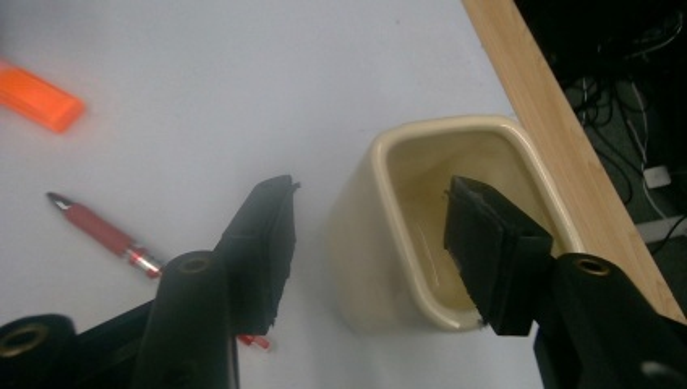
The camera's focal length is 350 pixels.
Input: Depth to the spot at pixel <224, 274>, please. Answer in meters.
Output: 0.065
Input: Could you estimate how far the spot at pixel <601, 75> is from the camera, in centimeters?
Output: 132.6
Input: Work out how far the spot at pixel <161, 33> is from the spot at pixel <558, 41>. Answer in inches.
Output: 52.6
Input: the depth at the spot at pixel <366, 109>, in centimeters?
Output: 27.6
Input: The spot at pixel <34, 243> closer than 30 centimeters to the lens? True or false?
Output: true
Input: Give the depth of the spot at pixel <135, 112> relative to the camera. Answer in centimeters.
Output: 22.9
